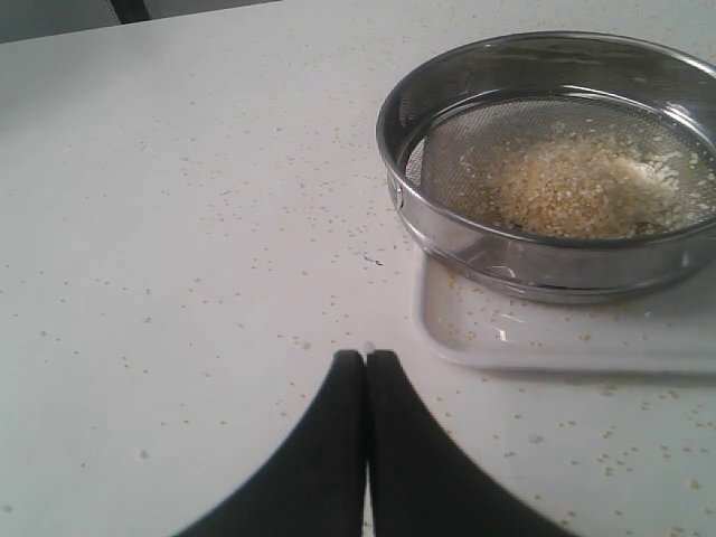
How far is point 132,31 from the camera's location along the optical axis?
0.657m

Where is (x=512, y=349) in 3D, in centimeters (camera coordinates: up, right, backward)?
(-5.2, 7.6, -26.9)

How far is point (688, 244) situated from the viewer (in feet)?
0.813

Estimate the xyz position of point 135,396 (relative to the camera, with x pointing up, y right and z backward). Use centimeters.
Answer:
(-7.8, -11.3, -28.3)

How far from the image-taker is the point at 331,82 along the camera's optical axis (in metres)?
0.495

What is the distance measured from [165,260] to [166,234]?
26mm

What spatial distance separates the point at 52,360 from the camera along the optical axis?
31.0cm

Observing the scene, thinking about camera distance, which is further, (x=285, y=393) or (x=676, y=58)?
(x=676, y=58)

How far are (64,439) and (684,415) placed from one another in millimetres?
285

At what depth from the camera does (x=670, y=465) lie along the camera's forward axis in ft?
0.729

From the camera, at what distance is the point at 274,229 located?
0.362 m

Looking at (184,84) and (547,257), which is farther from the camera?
(184,84)

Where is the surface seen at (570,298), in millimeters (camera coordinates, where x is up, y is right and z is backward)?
(-26, 104, -269)

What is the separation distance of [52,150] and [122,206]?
0.132 metres

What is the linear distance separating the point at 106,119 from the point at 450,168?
338mm

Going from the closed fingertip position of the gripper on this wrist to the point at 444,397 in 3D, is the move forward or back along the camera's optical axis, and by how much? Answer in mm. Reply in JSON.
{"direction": "forward", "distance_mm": 138}

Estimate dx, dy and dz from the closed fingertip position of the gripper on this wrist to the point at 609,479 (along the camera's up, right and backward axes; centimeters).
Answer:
(-6.2, 9.9, -10.3)

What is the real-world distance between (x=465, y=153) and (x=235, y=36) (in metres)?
0.356

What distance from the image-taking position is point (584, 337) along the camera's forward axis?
26.8 centimetres

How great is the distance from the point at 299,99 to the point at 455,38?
160 millimetres

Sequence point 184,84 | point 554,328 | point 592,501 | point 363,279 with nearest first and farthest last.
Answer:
point 592,501
point 554,328
point 363,279
point 184,84

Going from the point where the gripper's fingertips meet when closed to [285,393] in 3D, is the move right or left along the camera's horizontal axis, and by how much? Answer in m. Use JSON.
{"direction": "left", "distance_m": 0.037}

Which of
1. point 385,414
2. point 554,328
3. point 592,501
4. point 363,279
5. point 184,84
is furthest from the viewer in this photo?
point 184,84

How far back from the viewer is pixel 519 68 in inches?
15.14

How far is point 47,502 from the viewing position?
249mm

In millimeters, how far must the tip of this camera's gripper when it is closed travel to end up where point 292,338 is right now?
180

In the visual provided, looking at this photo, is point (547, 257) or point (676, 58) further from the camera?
point (676, 58)
